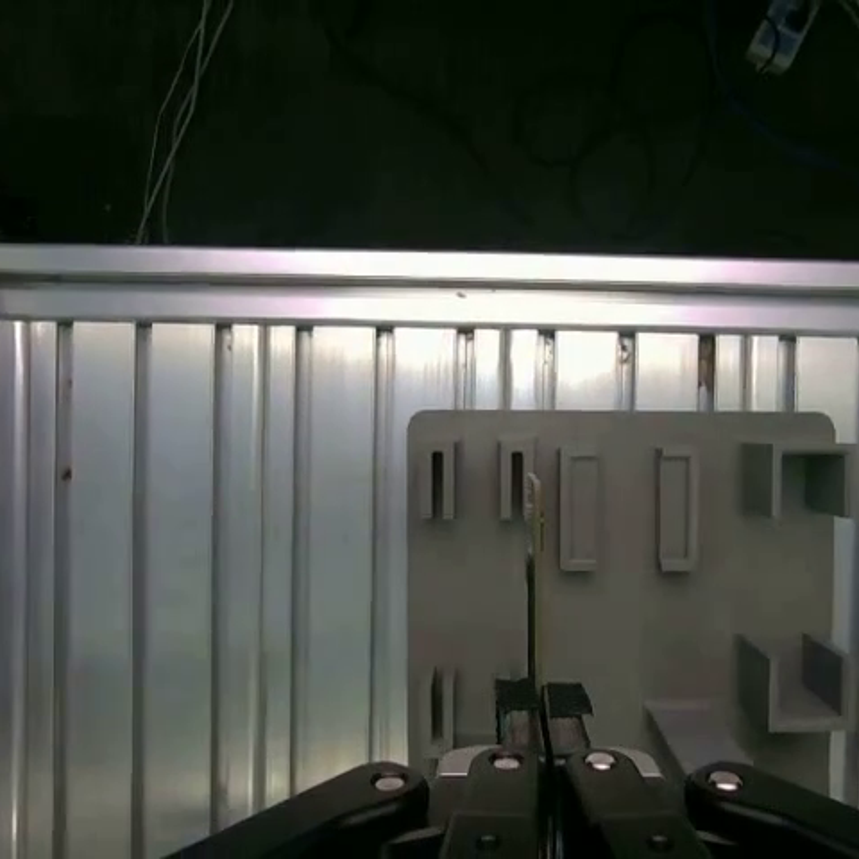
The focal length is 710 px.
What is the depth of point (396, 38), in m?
1.156
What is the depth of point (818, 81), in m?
1.161
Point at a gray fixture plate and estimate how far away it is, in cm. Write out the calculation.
Location: (664, 564)
Edge pixels: (409, 597), (831, 601)
Size in the image = sqrt((831 - 409)^2 + (601 - 597)^2) = 422 px
Real size: about 20.6 cm
Depth = focal length * real size / size in the image = 710 * 20.6 / 422 = 34.7 cm
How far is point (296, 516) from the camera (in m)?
0.353
